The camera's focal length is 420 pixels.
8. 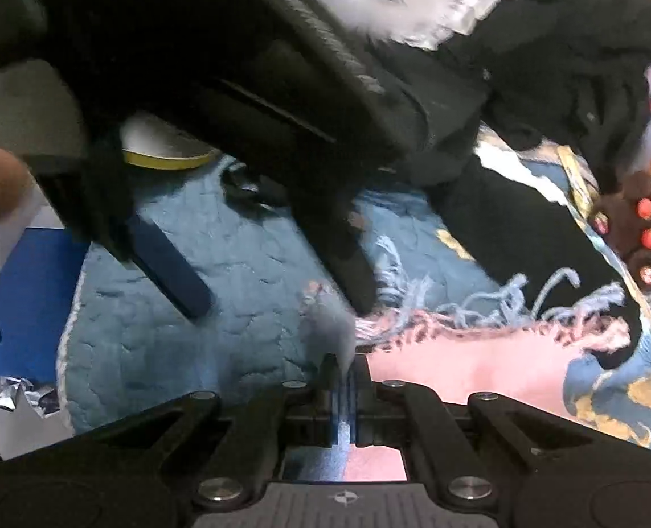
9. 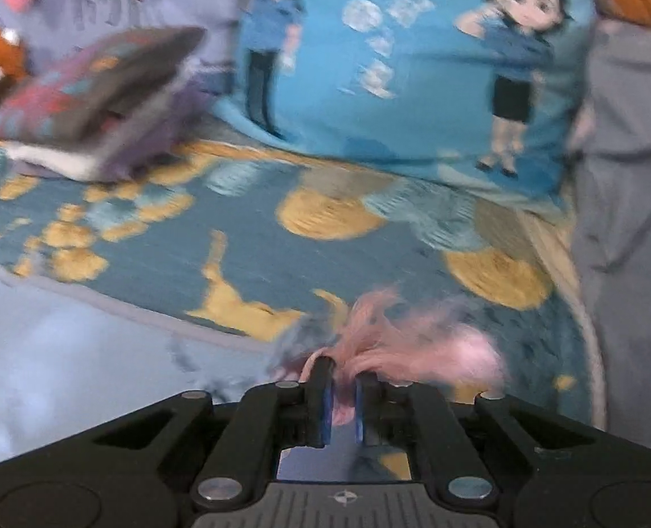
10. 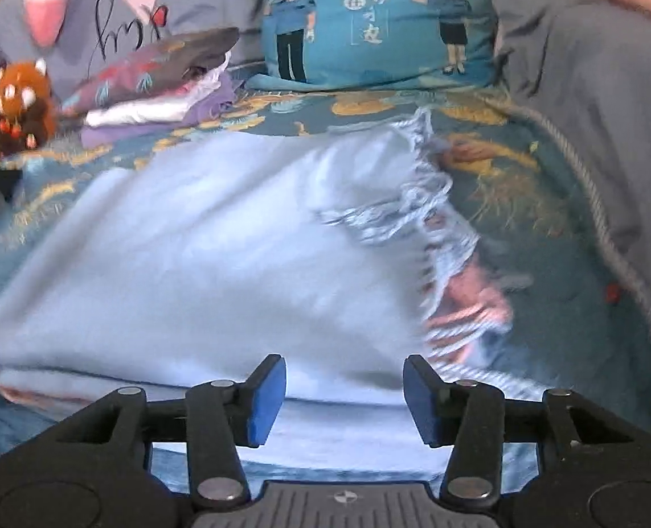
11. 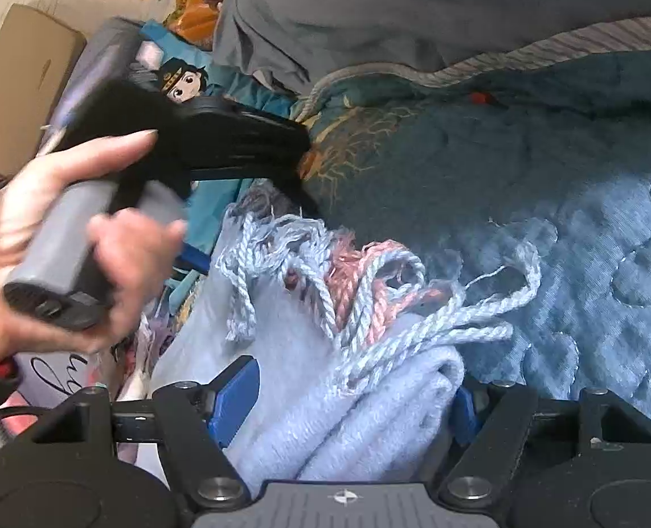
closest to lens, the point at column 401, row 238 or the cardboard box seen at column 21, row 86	the point at column 401, row 238
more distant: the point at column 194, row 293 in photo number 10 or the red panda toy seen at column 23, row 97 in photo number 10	the red panda toy seen at column 23, row 97 in photo number 10
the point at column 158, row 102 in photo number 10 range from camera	53.3 centimetres
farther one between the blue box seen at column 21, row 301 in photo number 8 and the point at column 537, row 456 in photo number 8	the blue box seen at column 21, row 301 in photo number 8
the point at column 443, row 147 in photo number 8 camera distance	36.8 centimetres
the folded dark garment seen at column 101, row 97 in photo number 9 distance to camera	34.5 centimetres
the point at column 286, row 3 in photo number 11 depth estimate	27.3 centimetres
